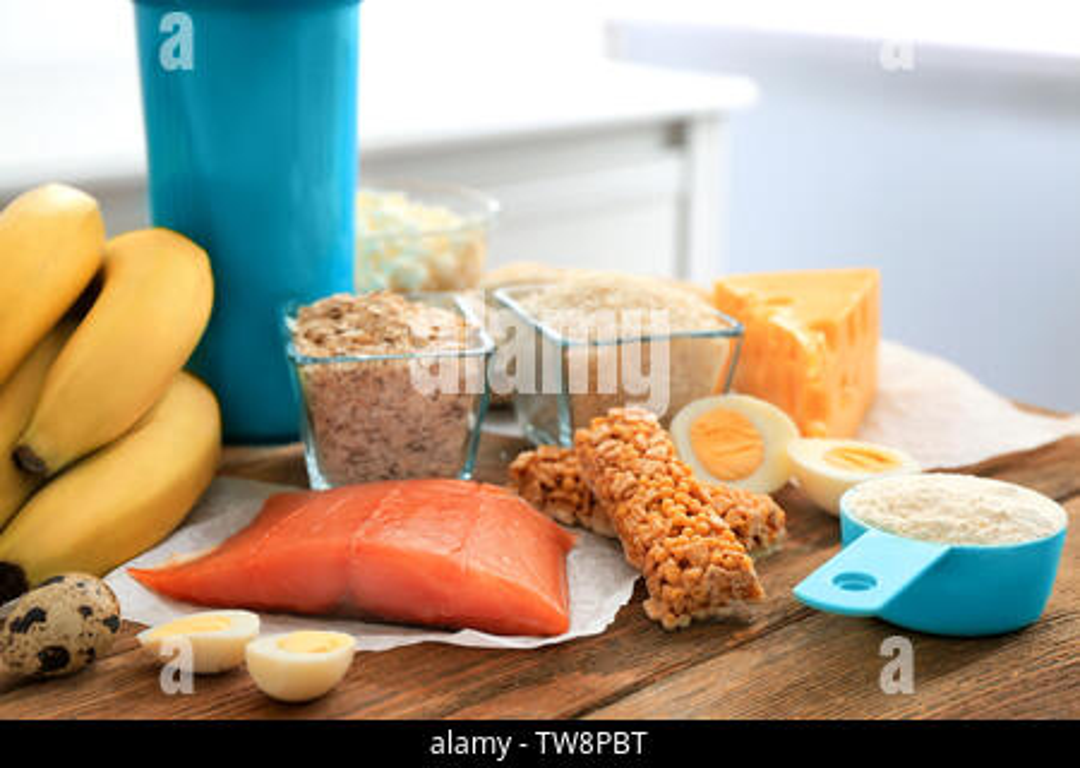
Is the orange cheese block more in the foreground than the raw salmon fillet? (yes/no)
No
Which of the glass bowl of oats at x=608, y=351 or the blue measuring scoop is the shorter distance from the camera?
The blue measuring scoop is the nearer one.
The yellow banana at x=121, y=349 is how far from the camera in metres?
0.831 m from the camera.
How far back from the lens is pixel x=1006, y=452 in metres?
Close to 0.948 m.
